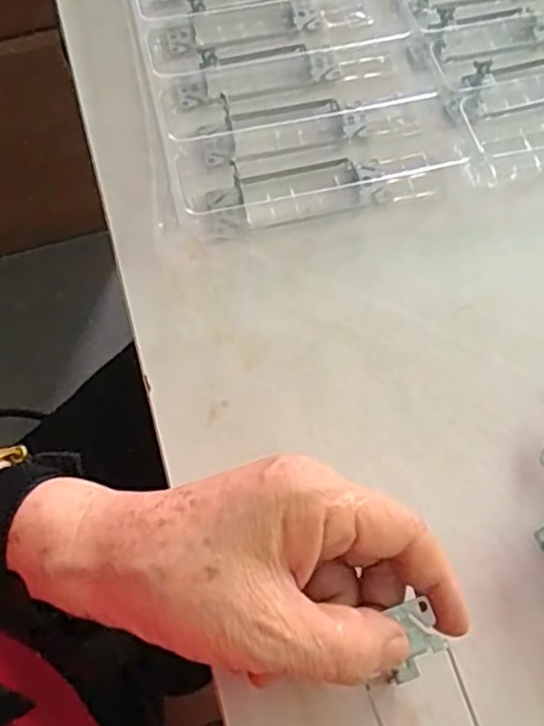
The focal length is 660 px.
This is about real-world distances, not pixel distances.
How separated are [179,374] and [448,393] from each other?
137 millimetres

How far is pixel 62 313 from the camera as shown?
1275 millimetres

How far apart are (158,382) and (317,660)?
0.160 meters

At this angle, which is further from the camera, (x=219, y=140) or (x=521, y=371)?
(x=219, y=140)

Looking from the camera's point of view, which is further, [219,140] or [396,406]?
[219,140]

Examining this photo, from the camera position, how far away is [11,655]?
14.85 inches

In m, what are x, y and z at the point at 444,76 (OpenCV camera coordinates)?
(0.113, -0.188, 0.417)

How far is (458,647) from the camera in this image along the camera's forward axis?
0.283 metres

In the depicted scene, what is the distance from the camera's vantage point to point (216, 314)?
0.354 metres

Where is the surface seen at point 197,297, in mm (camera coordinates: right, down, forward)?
(-40, -36, 359)

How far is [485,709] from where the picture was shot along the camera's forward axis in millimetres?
274

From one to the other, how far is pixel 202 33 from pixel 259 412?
0.865ft

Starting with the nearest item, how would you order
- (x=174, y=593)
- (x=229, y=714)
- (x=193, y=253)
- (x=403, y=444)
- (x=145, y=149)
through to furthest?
(x=174, y=593) → (x=229, y=714) → (x=403, y=444) → (x=193, y=253) → (x=145, y=149)

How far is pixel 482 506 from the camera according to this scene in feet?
1.003

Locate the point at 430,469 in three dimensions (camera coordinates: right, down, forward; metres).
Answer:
(0.076, 0.050, 0.313)

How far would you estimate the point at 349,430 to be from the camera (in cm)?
32.4

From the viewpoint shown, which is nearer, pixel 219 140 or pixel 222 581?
pixel 222 581

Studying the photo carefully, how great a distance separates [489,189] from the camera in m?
0.380

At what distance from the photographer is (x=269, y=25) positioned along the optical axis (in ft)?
1.431

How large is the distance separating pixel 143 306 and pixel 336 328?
10.4cm

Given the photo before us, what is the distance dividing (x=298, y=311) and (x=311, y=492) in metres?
0.133

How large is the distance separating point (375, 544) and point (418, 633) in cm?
4.4

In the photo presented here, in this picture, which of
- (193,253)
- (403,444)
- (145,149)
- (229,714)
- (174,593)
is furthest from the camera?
(145,149)
